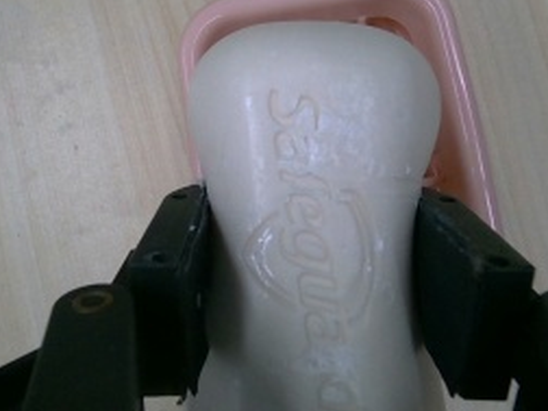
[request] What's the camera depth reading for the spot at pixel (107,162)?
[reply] about 17.0 cm
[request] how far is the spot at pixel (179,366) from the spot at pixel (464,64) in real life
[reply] about 11.8 cm
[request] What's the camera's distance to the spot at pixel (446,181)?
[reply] about 15.0 cm
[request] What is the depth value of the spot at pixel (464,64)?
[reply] about 14.0 cm
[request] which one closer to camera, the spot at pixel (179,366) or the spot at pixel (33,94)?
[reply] the spot at pixel (179,366)
